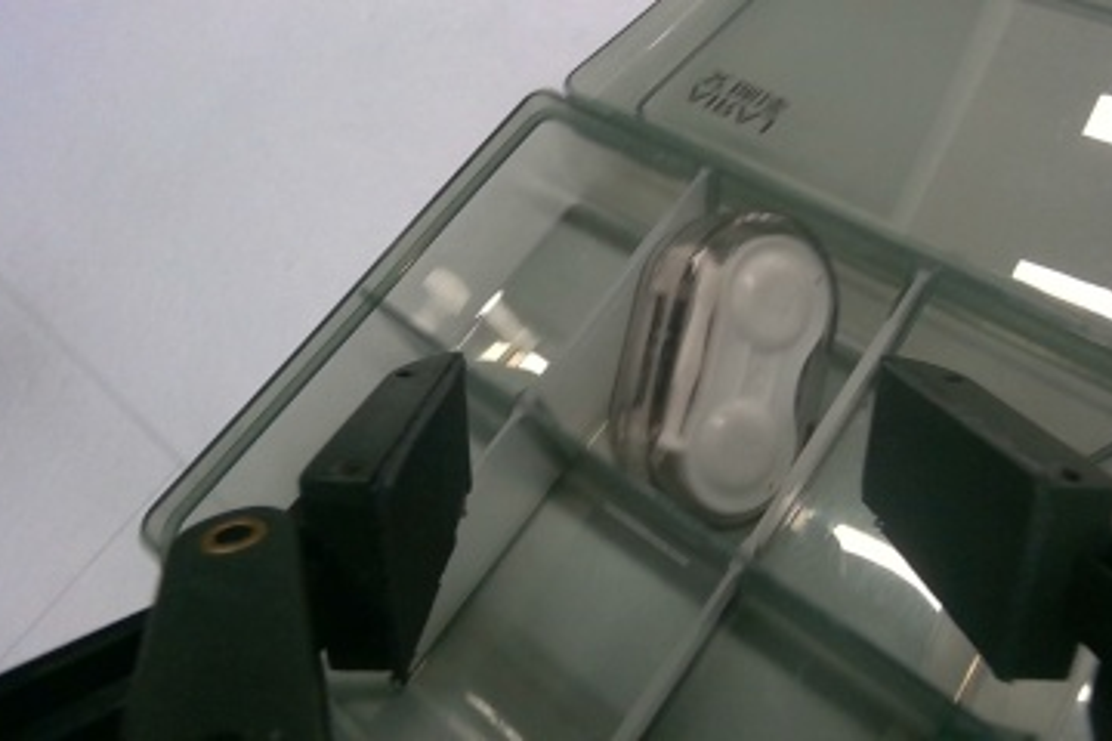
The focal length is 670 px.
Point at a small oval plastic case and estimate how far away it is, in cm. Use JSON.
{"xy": [724, 368], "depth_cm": 13.2}
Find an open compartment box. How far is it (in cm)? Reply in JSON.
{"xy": [943, 140], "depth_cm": 18.1}
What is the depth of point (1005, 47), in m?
0.190
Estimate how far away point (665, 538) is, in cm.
15.2
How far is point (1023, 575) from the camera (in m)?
0.072
